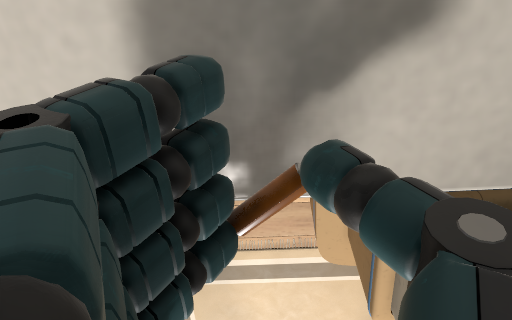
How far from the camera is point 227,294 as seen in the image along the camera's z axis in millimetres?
1421

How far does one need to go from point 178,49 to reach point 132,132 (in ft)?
0.332

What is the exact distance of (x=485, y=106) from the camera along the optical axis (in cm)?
20.9

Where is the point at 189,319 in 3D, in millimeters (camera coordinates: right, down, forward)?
(-271, 650, 1497)

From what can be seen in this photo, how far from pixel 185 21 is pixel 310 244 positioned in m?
1.189

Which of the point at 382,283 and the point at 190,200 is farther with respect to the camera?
the point at 382,283

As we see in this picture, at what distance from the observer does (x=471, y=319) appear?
0.083 metres

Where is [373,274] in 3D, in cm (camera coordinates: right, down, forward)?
(23.8, 23.2, 74.3)

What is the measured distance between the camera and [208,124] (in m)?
0.157

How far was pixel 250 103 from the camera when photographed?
212 mm

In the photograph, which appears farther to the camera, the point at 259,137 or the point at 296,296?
the point at 296,296

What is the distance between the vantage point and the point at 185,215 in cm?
15.4

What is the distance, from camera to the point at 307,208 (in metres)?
1.224

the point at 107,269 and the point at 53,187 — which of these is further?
the point at 107,269

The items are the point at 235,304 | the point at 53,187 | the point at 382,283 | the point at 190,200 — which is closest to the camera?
the point at 53,187

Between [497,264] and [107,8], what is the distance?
0.652ft

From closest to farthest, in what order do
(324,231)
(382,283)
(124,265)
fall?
(124,265), (382,283), (324,231)

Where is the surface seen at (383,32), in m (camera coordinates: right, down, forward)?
(0.066, -0.066, 0.191)

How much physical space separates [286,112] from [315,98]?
1.8 centimetres

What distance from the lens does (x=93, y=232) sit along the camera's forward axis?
7.6 cm

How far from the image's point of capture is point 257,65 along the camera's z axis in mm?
201

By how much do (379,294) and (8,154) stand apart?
78.1 cm

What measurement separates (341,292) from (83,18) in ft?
4.597
